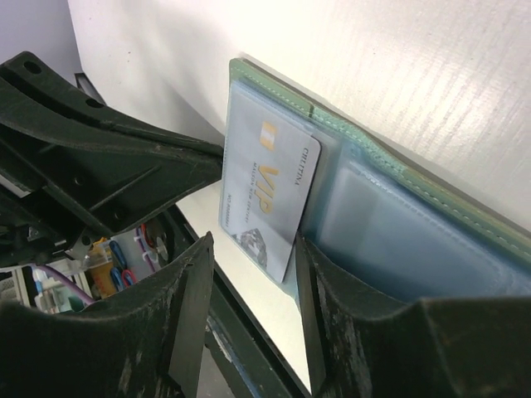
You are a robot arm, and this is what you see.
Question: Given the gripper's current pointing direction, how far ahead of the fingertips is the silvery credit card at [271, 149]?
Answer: About 0.029 meters.

